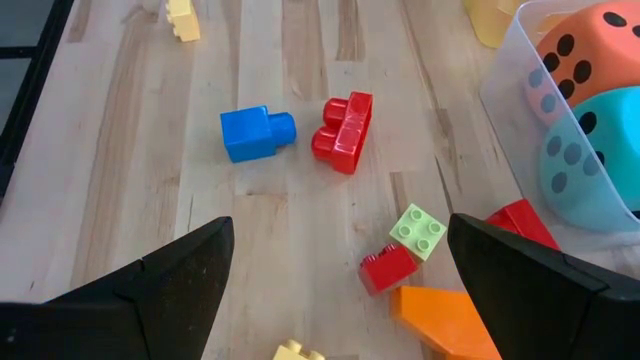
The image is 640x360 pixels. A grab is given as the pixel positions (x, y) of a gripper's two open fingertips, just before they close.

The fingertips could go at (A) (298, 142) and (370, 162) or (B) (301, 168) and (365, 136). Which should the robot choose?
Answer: A

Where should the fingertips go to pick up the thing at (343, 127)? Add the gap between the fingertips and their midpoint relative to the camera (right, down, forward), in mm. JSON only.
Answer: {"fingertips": [[308, 128], [373, 145]], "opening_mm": 58, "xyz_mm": [19, -36, 284]}

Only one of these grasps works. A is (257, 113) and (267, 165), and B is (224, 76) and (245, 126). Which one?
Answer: A

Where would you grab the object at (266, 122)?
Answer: [[221, 161], [305, 134]]

